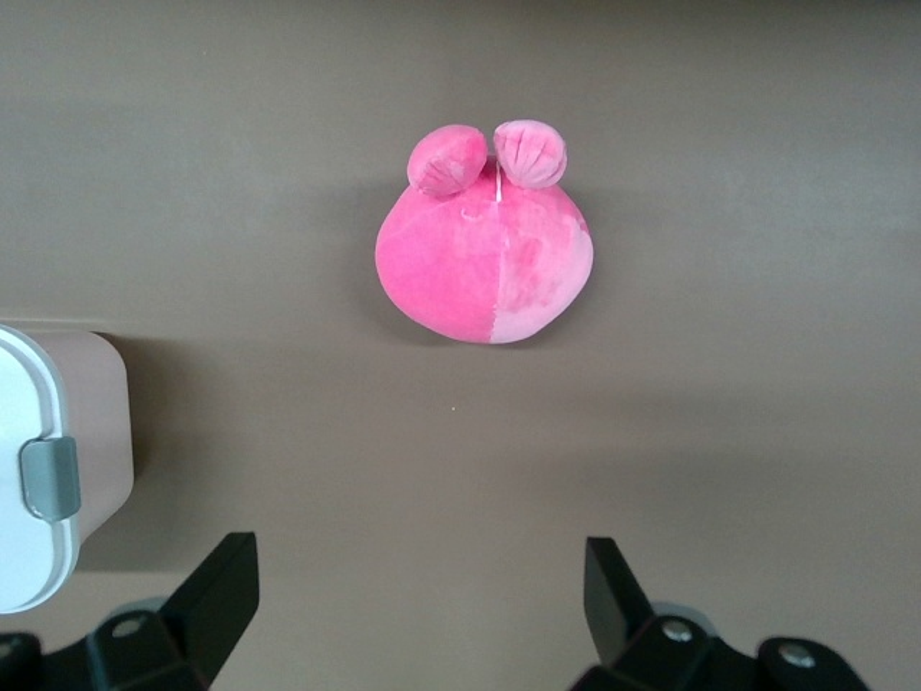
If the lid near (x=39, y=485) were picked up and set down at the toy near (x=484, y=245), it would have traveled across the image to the right.
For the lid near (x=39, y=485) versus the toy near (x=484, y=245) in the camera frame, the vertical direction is down.
